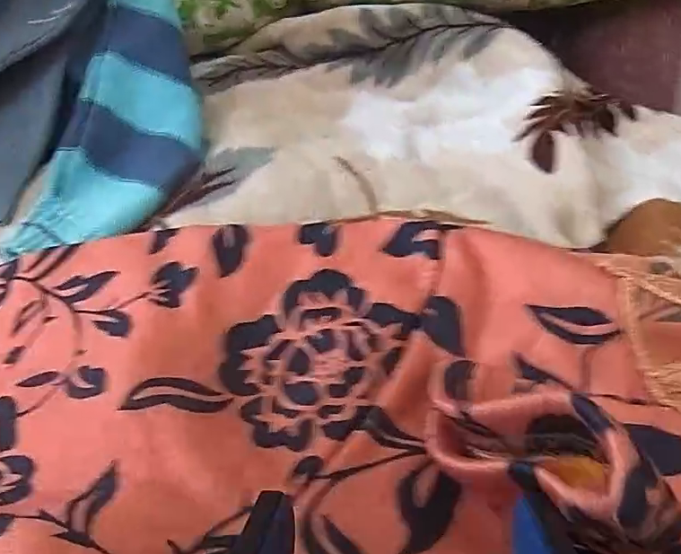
1. camera to the spot at pixel (200, 102) distance pls
Answer in cm. Roughly is fine. Tell me briefly.
Close to 33 cm.
2. camera to the leaf-patterned blanket near (402, 141) distance pls
Answer in cm. Roughly is fine. Tell me briefly.
Close to 31 cm.
3. camera to the spot at pixel (556, 30) distance pls
Answer in cm. Roughly is fine. Tell me briefly.
Close to 40 cm.
4. camera to the spot at pixel (201, 319) distance pls
Answer in cm. Roughly is fine. Tell me briefly.
Close to 20 cm.
